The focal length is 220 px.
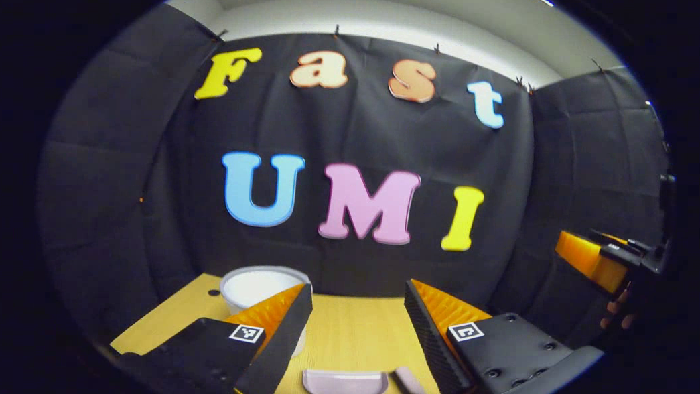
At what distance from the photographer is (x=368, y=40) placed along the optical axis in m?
0.455

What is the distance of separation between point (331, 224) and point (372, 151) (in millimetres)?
232

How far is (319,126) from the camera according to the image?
497mm

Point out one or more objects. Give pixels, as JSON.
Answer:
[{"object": "white round garbage bin", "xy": [258, 287]}, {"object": "small pale pink dustpan", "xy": [345, 386]}, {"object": "yellow wooden desktop", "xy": [356, 335]}, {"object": "small pink broom", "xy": [414, 388]}]

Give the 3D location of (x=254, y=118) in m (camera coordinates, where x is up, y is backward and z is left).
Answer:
(0.231, -0.479, 0.246)

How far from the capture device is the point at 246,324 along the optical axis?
0.247 ft

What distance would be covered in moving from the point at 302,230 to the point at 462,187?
0.456 meters

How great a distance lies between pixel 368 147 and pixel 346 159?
0.063 m

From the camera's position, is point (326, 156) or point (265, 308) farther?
point (326, 156)

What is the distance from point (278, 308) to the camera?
3.85 inches

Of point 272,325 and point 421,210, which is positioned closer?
point 272,325

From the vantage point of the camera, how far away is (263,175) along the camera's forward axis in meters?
0.507

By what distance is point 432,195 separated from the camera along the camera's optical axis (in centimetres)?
54.0

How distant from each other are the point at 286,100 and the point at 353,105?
0.172m

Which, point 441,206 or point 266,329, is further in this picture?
point 441,206

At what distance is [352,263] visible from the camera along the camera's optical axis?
0.565 metres

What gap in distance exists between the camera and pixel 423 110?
0.499m

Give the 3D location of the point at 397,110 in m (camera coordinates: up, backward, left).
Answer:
(0.253, -0.498, -0.120)
